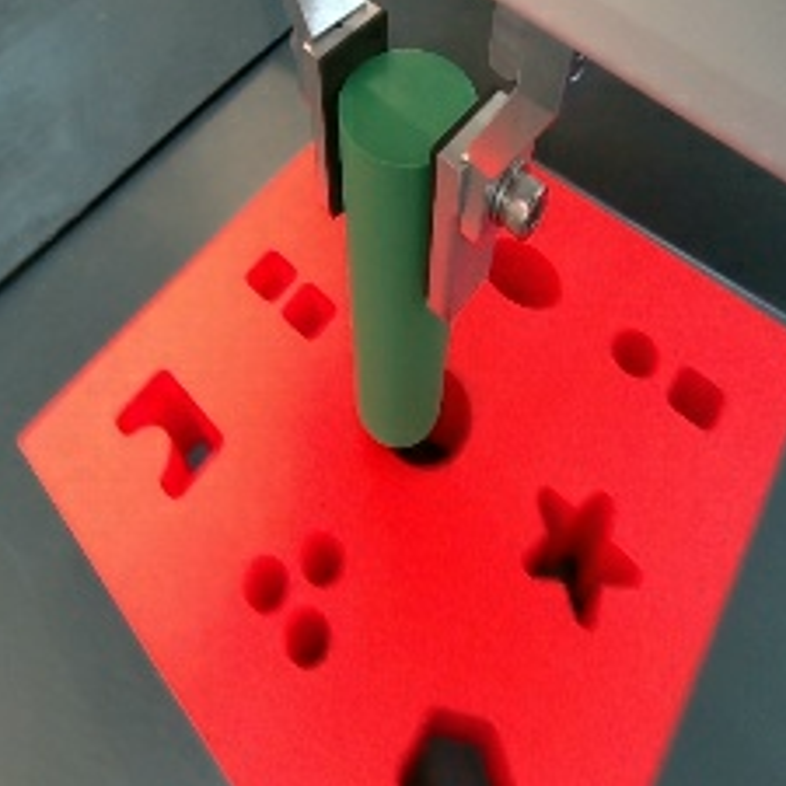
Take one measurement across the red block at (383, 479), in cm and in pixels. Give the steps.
Physical size ≈ 24.3 cm
Opposite edges: (91, 365), (719, 611)
Apparent size = √((719 − 91)² + (611 − 365)²) = 674 px
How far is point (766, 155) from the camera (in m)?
0.065
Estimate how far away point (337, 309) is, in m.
0.234
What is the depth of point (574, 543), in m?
0.208
